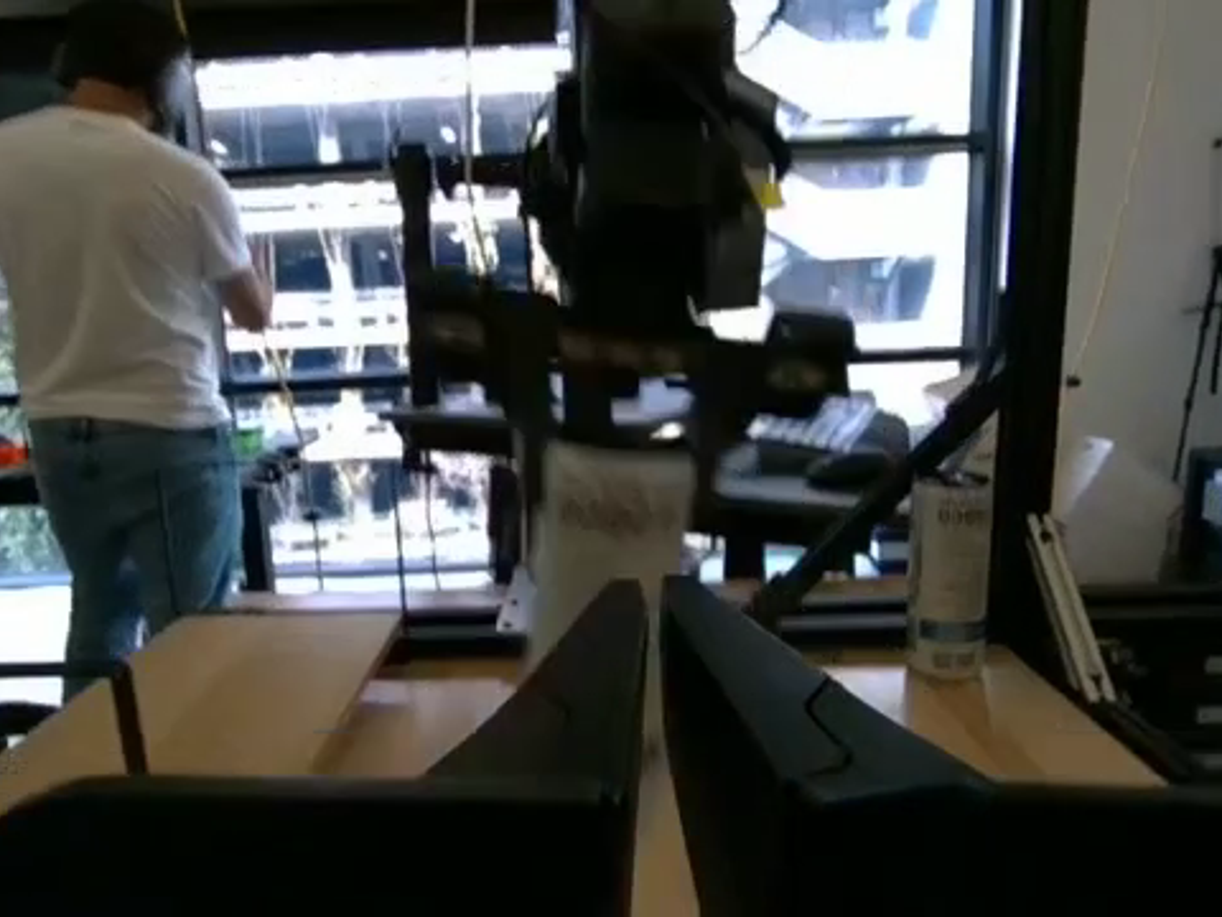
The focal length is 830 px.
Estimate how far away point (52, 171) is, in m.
1.335
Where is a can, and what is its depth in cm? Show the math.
Location: (950, 505)
Opposite edges: (944, 676), (953, 477)
Apparent size = sqrt((953 - 944)^2 + (676 - 477)^2) = 199 px
True size ≈ 15.3 cm
Distance = focal length * true size / apparent size = 830 * 15.3 / 199 = 63.8 cm
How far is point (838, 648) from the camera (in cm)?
69.4
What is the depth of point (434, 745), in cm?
56.5
